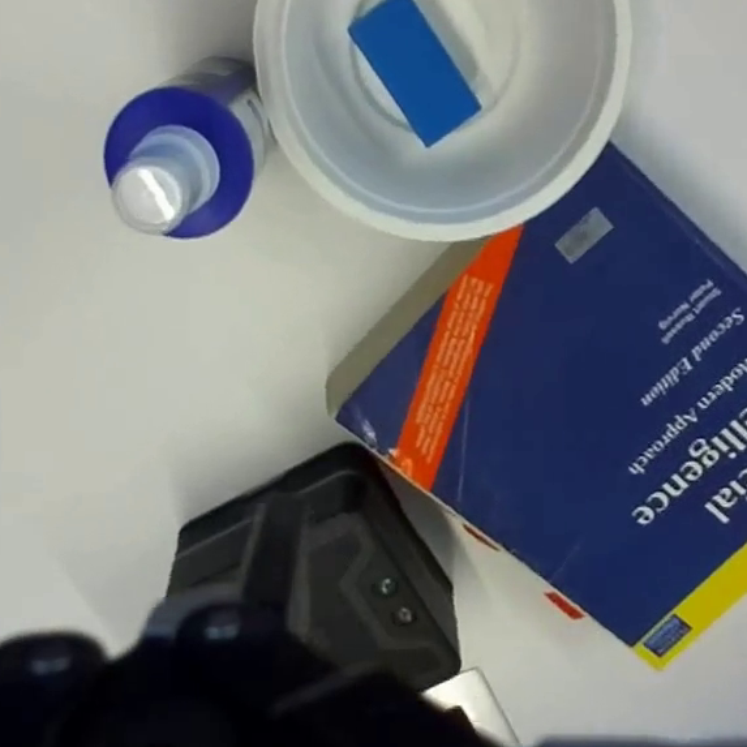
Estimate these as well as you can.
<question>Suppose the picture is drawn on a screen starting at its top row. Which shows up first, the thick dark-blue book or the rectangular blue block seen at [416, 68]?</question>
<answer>the rectangular blue block</answer>
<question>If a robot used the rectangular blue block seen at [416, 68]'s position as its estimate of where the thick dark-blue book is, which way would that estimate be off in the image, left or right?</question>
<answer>left</answer>
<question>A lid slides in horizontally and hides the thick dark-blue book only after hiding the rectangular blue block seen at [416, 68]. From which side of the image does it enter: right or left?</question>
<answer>left</answer>
